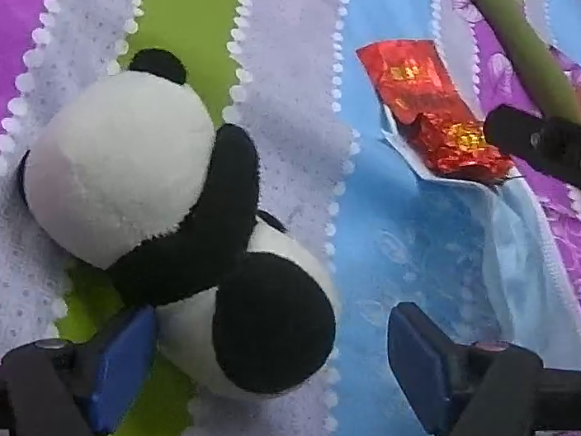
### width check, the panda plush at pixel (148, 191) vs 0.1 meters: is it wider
no

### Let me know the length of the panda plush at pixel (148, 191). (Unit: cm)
9.5

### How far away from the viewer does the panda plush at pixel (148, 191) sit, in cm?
14.8

